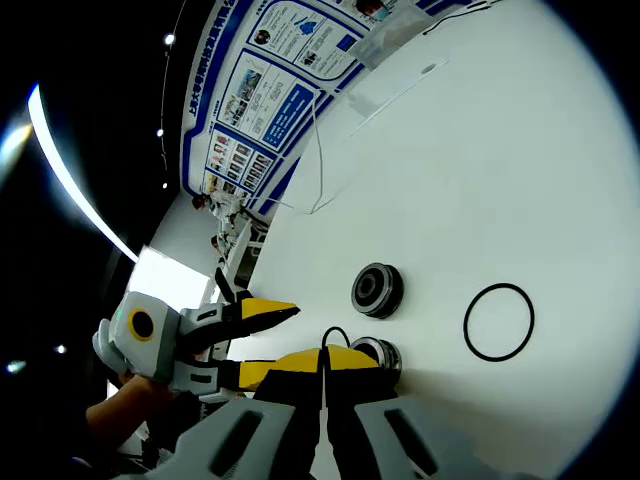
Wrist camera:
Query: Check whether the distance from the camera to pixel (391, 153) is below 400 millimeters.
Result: Yes.
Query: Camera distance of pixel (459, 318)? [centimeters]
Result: About 10.3 centimeters.
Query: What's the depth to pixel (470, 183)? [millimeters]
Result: About 132 millimeters.
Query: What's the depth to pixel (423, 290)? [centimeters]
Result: About 13.6 centimeters.
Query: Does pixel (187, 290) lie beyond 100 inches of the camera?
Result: Yes.
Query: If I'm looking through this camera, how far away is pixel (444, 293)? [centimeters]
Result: About 12.0 centimeters.
